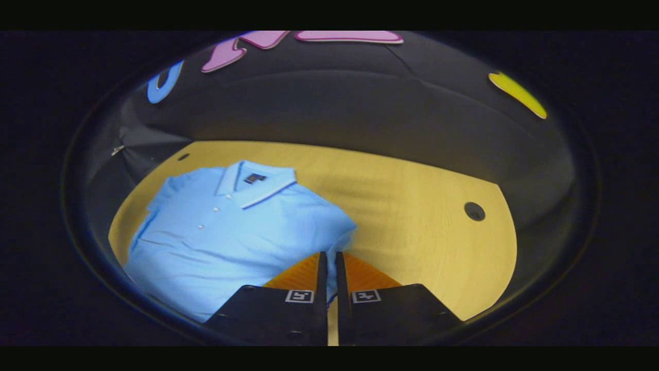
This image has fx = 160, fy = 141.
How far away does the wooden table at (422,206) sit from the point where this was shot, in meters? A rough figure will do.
The camera is 0.26 meters from the wooden table at (422,206).
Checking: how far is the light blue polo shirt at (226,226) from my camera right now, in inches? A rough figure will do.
Around 8 inches.
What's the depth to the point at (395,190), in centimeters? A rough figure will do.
29 centimeters, roughly.
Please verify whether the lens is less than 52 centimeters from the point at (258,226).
yes
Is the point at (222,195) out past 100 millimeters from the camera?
yes
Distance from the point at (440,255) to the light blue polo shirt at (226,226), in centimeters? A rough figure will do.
Estimated: 36 centimeters.
